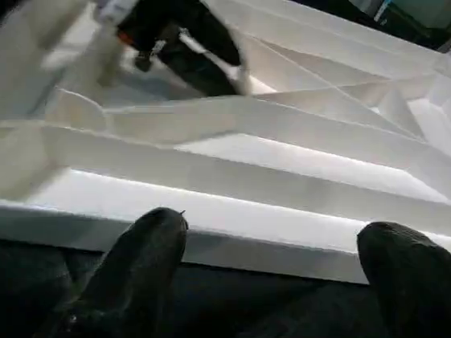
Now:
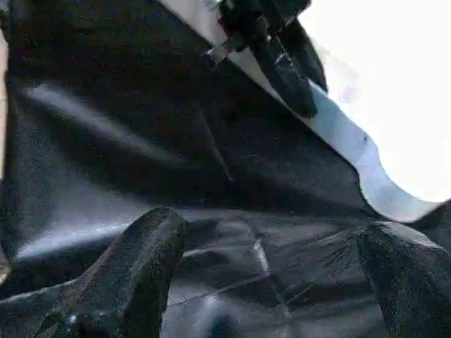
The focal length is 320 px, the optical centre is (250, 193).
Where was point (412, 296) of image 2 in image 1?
on the gripper
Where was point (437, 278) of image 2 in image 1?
on the gripper
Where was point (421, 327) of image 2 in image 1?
on the gripper
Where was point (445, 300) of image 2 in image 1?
on the gripper
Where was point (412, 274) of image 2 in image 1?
on the gripper
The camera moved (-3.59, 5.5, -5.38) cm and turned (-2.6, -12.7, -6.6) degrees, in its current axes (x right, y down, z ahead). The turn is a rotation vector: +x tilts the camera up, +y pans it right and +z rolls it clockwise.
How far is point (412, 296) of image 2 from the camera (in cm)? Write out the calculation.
In image 1: it moves with the camera, so can't triangulate
Depth by eye ≈ 7.2 cm
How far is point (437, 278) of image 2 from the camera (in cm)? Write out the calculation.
In image 1: it moves with the camera, so can't triangulate
Depth by eye ≈ 6.8 cm
